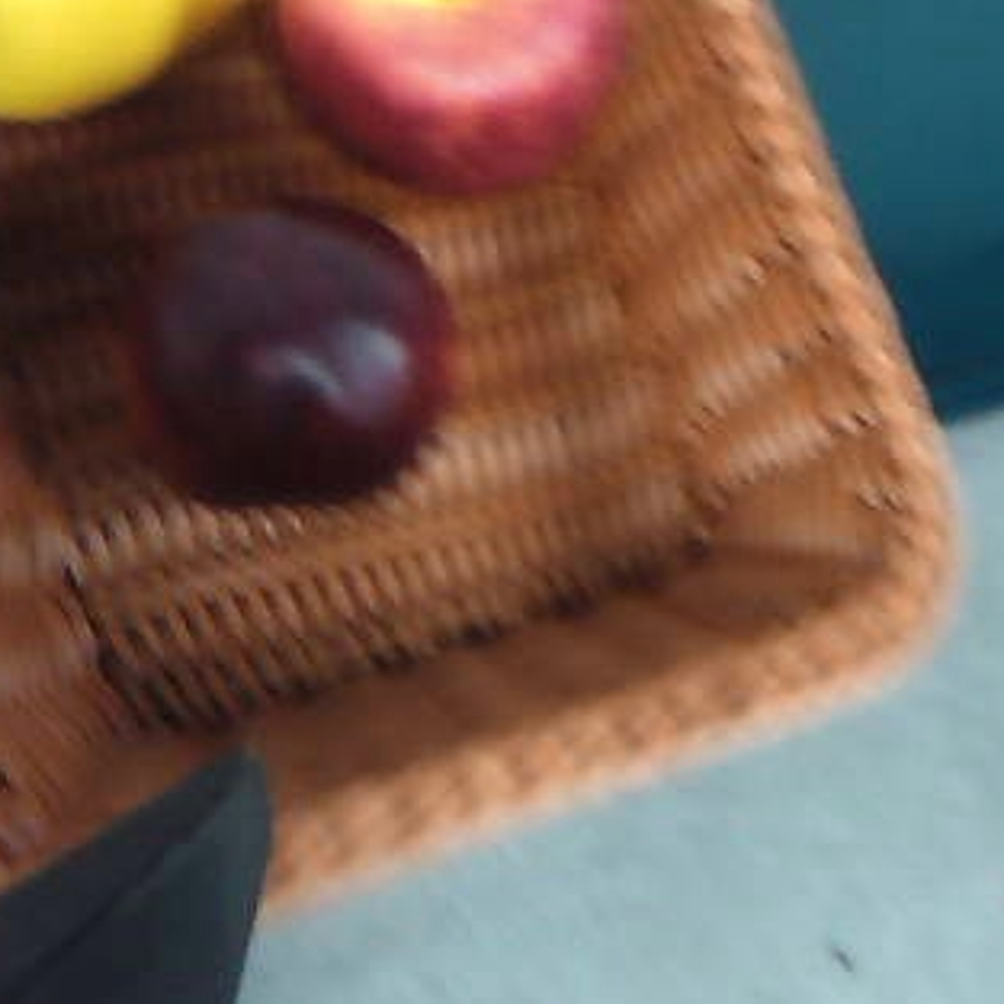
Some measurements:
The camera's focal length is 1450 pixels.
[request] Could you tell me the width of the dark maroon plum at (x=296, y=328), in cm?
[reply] Close to 5.5 centimeters.
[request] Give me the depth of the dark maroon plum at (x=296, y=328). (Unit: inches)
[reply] 9.8 inches, roughly.
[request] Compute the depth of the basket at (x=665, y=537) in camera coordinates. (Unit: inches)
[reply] 12.8 inches.
